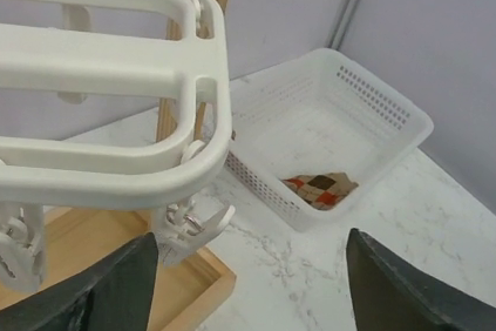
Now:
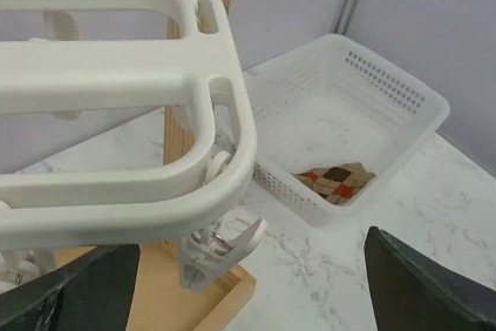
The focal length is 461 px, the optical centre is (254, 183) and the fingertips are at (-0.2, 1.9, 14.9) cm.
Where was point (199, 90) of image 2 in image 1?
[187, 85]
